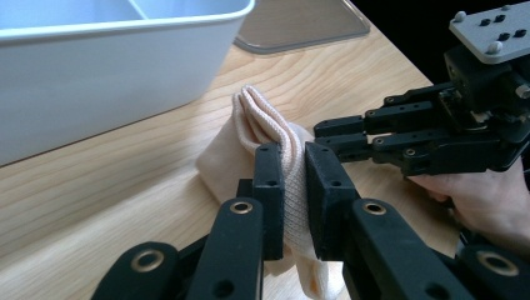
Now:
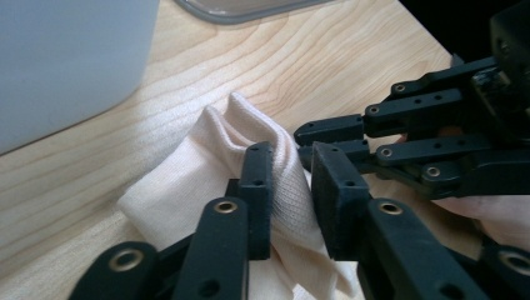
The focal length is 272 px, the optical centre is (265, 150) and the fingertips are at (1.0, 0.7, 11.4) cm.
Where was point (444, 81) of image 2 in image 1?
[420, 96]
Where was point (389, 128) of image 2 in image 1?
[382, 127]
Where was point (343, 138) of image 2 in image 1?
[349, 131]
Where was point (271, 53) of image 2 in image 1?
[293, 76]
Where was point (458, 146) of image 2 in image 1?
[428, 136]
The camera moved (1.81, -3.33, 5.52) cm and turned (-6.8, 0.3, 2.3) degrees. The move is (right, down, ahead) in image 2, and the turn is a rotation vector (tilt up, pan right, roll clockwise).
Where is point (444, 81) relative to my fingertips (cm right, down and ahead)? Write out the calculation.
Match in image 1: (420, 96)
Lens distortion: small
With the camera's turn undone = (420, 96) rotated by (6.8, -0.3, -2.3) degrees = (420, 55)
Parallax in y = 55 - 81 = -26 px
Pixels from centre = 55 - 150 = -95 px
Depth = (focal length * move down - pixels from centre * move ahead) / parallax = (272 * (-3.33) - (-95) * 5.52) / (-26) = (-905.76 - (-524.4)) / (-26) = -381.36 / (-26) = 14.7 cm
Right of the camera = (x - centre x) * depth / focal length = (444 - 265) * 14.7 / 272 = 9.7 cm
Down from the camera = (y - centre y) * depth / focal length = (81 - 150) * 14.7 / 272 = -3.7 cm
Offset = (right, down, depth) - fingertips = (9.7, -3.7, 14.7) - (1.0, 0.7, 11.4) = (8.7, -4.4, 3.3) cm
Between the fingers? no
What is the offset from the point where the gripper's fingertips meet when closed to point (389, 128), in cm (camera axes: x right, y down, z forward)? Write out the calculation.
Match in image 1: (382, 127)
Lens distortion: small
With the camera's turn undone = (382, 127) rotated by (6.8, -0.3, -2.3) degrees = (381, 89)
Parallax in y = 89 - 128 = -39 px
Pixels from centre = 89 - 150 = -61 px
Depth = (focal length * move down - pixels from centre * move ahead) / parallax = (272 * (-3.33) - (-61) * 5.52) / (-39) = (-905.76 - (-336.72)) / (-39) = -569.04 / (-39) = 14.6 cm
Right of the camera = (x - centre x) * depth / focal length = (389 - 265) * 14.6 / 272 = 6.7 cm
Down from the camera = (y - centre y) * depth / focal length = (128 - 150) * 14.6 / 272 = -1.2 cm
Offset = (right, down, depth) - fingertips = (6.7, -1.2, 14.6) - (1.0, 0.7, 11.4) = (5.7, -1.9, 3.2) cm
Between the fingers? no
